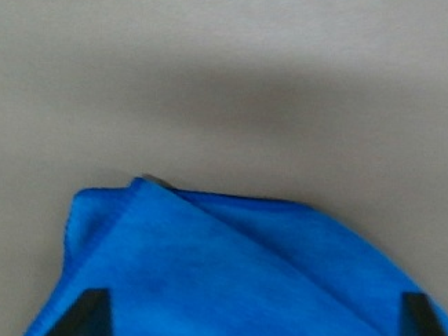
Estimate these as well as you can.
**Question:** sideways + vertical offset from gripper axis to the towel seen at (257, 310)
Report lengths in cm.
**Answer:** Move 0.8 cm to the left and 5.6 cm down.

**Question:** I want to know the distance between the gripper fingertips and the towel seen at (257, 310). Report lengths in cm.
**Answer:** 12.2 cm, roughly.

